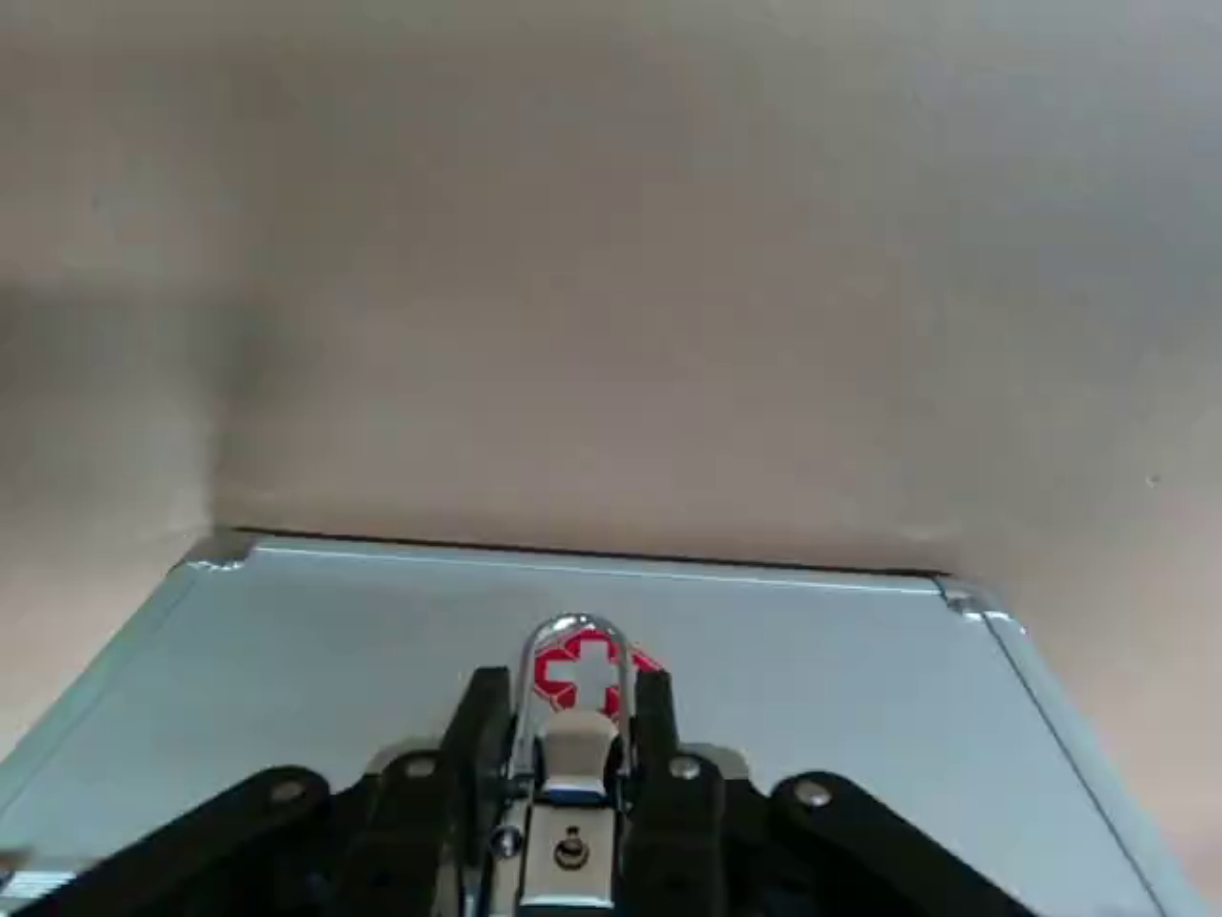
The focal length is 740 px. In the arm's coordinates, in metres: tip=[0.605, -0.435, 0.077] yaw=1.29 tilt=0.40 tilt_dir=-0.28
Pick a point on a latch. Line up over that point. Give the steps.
Latch: pixel (575, 734)
Where the gripper would land: (575, 709)
Offset right in the image ≈ 0.000 m
Offset up in the image ≈ 0.000 m
Image right, in the arm's axes = (cos(yaw), sin(yaw)) = (cos(1.29), sin(1.29)) = (0.277, 0.961)
Image up, in the arm's axes = (-sin(yaw), cos(yaw)) = (-0.961, 0.277)
Move = offset right × image right + offset up × image up = 0.000 × (0.277, 0.961) + 0.000 × (-0.961, 0.277) = (0.000, 0.000) m
Goal = tip + move = (0.605, -0.435) + (0.000, 0.000) = (0.605, -0.435) m
Length of the move = √(0.000² + 0.000²) = 0.000 m
Lined up before the move (within 0.02 m)? 0.000 < 0.02, so yes
